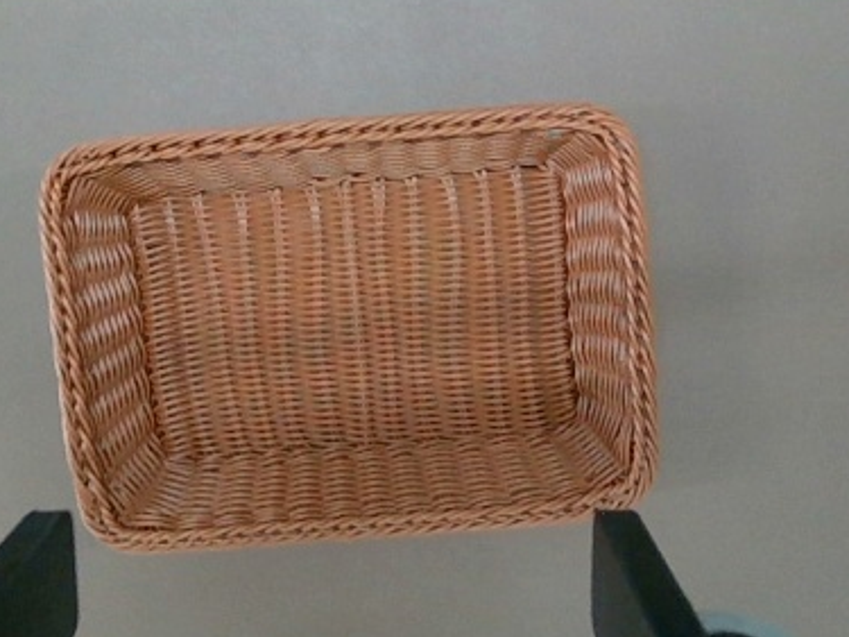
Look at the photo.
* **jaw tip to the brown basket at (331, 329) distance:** 0.397 m
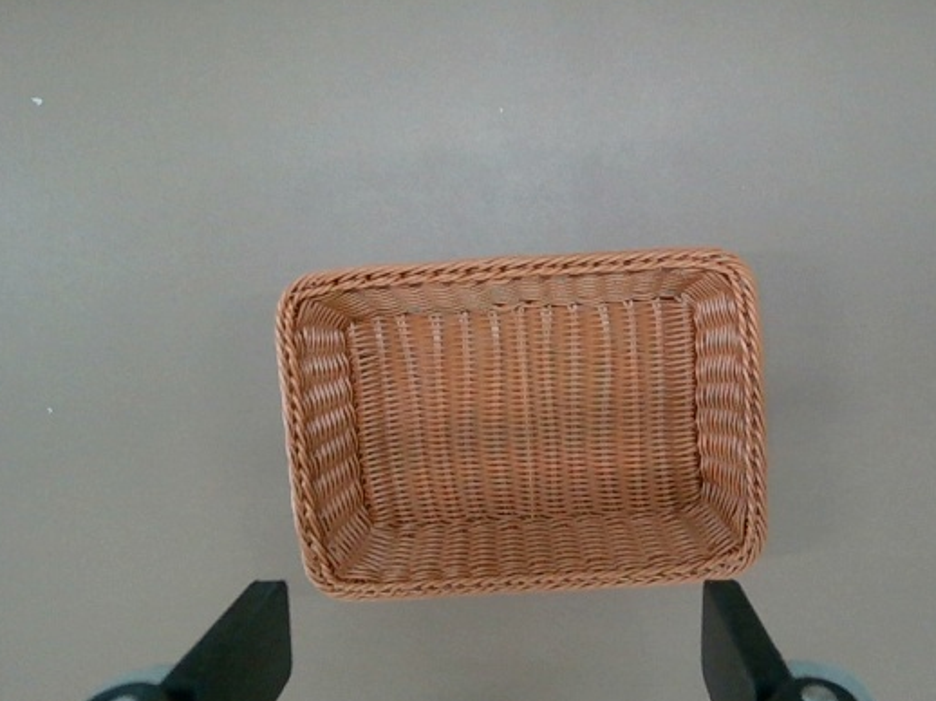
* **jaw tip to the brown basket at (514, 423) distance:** 0.394 m
